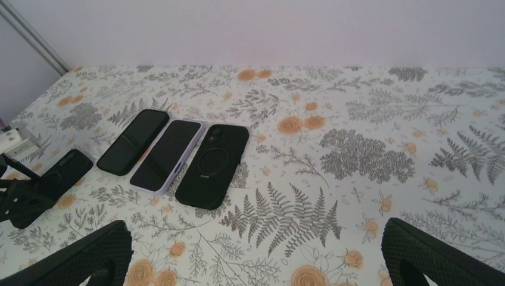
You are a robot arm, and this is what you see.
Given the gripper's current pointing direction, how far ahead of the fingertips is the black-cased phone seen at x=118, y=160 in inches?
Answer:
12.7
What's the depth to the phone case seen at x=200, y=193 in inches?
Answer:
14.7
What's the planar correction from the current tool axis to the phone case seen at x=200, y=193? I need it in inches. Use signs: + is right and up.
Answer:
[-3.4, -6.0]
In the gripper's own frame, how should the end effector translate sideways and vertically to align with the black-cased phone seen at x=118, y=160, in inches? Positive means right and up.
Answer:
[-10.0, -5.9]
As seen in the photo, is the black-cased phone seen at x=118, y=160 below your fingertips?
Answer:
no
